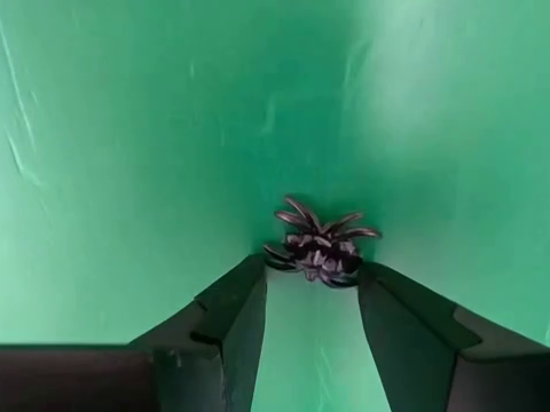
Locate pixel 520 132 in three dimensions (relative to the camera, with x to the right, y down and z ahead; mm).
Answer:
(57, -17, 84)

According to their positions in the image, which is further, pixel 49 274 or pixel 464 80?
pixel 49 274

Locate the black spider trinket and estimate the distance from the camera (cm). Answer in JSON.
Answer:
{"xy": [319, 248], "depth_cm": 9.9}

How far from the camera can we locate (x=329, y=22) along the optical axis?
3.14 inches

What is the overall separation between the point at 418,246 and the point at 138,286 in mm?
79

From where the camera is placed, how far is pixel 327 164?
9.2 centimetres

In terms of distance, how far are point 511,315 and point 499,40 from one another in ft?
0.238

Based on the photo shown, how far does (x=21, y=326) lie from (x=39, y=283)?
19 mm

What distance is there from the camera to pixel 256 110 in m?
0.089

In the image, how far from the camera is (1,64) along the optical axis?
8.8 cm

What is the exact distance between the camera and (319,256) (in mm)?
100

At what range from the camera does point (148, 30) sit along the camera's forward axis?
0.083 m

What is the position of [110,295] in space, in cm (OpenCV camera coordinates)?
(-4.8, 2.6, 10.9)

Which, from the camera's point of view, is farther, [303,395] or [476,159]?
[303,395]

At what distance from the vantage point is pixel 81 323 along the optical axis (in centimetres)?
11.4

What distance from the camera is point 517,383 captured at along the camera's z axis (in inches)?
1.68

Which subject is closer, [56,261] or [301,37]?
[301,37]

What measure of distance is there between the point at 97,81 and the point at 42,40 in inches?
0.57
